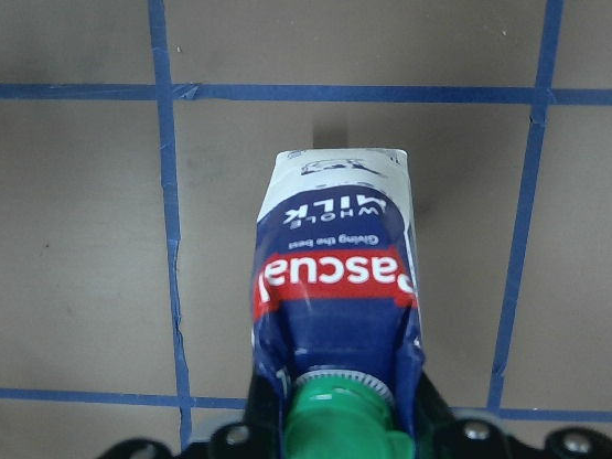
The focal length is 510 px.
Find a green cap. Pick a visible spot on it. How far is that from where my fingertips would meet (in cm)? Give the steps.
Where the fingertips would meet: pixel (336, 387), depth ~ 16.0 cm
Green cap: pixel (341, 424), depth ~ 12.9 cm
Forward = object depth - fingertip depth = 12.9 - 16.0 = -3.1 cm
Right of the fingertips ~ -0.1 cm
Down from the fingertips ~ -0.2 cm
Distance = sqrt(forward**2 + right**2 + down**2) = sqrt((-3.1)**2 + (-0.1)**2 + (-0.2)**2) = 3.1 cm
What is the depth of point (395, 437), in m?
0.129
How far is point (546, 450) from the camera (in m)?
0.110
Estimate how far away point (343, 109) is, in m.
0.325
